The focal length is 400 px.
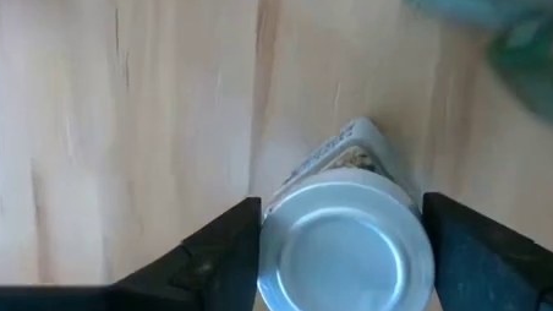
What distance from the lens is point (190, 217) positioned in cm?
22.2

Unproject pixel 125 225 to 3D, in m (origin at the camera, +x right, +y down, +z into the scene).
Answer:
(-0.085, 0.040, 0.232)

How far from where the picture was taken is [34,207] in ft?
0.80

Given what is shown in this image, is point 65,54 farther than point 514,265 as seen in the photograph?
Yes

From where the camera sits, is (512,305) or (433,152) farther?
(433,152)

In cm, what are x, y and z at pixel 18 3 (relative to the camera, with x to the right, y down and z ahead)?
(-13.5, -8.0, 21.4)

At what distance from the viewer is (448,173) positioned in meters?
0.19

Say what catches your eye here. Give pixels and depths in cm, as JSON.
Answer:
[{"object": "silver-lidded jar", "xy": [345, 269], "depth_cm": 9.4}]

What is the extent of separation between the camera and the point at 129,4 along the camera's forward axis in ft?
0.66

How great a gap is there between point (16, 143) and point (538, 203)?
0.28 m

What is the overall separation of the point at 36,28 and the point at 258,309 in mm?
194

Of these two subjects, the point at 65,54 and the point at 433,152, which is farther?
the point at 65,54

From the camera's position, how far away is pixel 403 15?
175 mm

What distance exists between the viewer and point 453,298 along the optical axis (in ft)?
0.29

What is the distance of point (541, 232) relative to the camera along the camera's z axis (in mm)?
185

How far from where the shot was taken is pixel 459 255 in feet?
0.27

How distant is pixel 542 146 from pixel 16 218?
0.29m

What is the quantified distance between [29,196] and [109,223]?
2.02 inches
